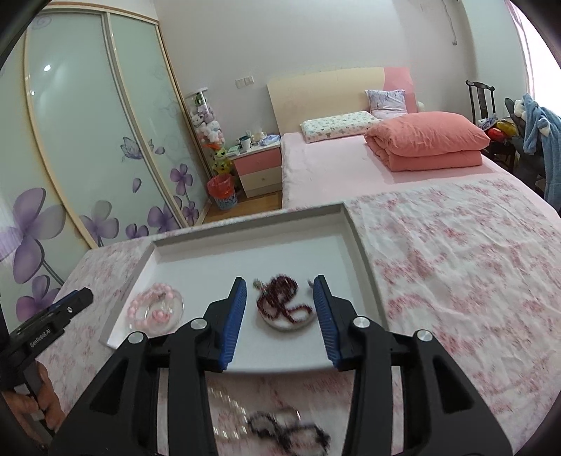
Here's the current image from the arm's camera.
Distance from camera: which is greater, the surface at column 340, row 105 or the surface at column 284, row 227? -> The surface at column 340, row 105 sits farther back.
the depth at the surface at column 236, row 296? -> The camera is 0.100 metres from the surface at column 236, row 296.
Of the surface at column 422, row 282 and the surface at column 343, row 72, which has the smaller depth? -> The surface at column 422, row 282, I think.
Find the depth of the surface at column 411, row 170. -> Roughly 0.989 metres.
